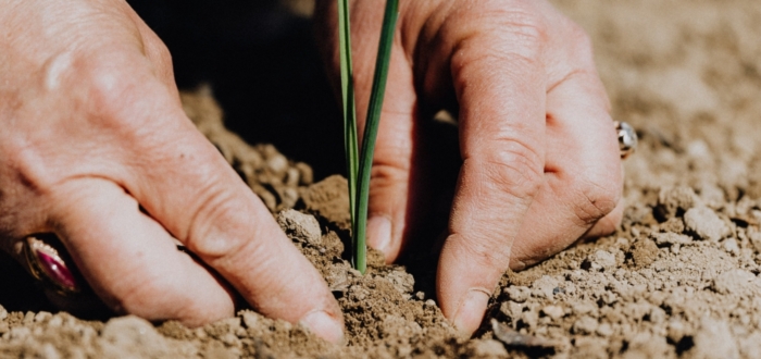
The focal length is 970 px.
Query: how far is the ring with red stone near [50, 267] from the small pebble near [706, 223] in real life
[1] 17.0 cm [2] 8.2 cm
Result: 1
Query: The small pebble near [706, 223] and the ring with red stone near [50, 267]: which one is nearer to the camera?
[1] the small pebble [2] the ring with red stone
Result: 2
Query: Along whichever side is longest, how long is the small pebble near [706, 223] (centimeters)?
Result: 1.3 cm
